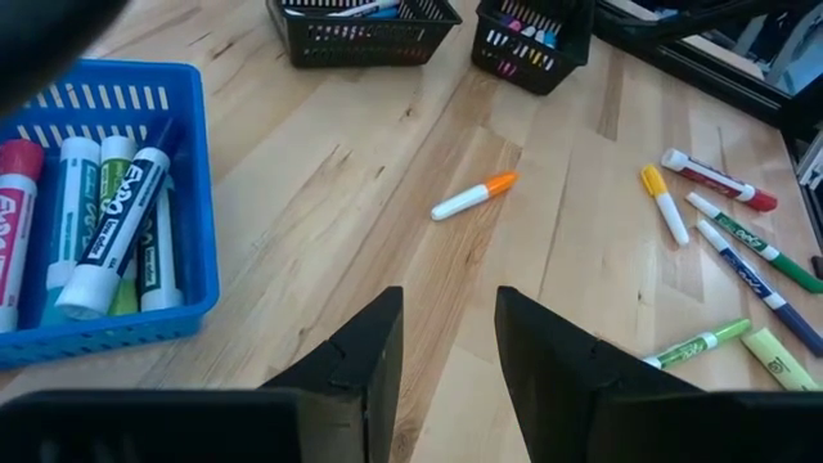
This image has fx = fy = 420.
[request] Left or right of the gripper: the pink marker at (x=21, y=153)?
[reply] Left
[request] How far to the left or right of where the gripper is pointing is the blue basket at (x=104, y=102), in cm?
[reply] Left 18.3 centimeters
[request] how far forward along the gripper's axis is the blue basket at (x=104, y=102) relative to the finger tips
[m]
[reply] ~0.144 meters
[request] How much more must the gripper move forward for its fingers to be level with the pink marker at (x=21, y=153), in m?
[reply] ~0.123 meters
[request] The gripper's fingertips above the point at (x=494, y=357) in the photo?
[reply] Yes
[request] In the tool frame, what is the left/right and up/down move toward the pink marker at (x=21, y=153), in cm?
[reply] Left 21.9 centimeters, up 2.2 centimeters
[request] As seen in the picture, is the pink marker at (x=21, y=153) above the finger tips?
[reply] Yes
